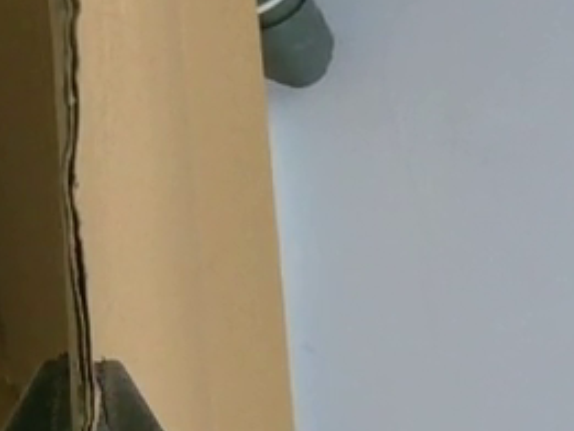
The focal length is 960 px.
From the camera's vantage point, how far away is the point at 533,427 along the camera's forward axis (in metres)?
0.66

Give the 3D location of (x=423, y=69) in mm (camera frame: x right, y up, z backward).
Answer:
(82, 93, -626)

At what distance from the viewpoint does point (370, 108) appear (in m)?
0.65

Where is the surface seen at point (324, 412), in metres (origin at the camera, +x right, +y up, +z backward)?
(0.024, -0.148, -0.747)

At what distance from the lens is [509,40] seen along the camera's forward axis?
1.943 ft

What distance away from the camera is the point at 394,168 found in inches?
25.89

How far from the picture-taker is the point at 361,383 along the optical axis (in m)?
0.72

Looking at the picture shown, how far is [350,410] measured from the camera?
73.5 centimetres

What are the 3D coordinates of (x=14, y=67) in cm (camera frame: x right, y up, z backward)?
(-12.9, 7.0, -43.6)

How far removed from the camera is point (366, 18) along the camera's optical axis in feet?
2.09

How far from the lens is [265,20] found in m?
0.60

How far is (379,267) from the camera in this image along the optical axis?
2.247 ft
